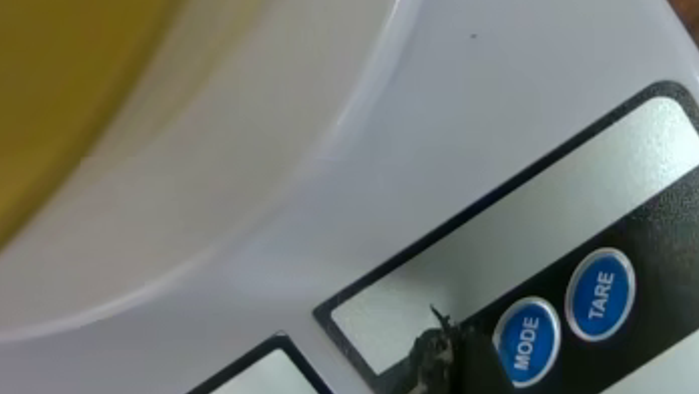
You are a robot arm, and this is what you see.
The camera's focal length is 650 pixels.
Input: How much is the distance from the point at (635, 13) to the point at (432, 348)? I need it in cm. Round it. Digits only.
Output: 6
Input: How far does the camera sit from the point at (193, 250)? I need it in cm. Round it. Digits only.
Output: 10
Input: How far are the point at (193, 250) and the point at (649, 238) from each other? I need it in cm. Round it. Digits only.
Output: 7
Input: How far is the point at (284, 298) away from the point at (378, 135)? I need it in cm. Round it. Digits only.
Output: 3
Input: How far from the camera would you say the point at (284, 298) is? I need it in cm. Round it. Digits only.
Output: 11
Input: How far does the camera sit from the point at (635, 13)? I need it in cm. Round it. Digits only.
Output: 9
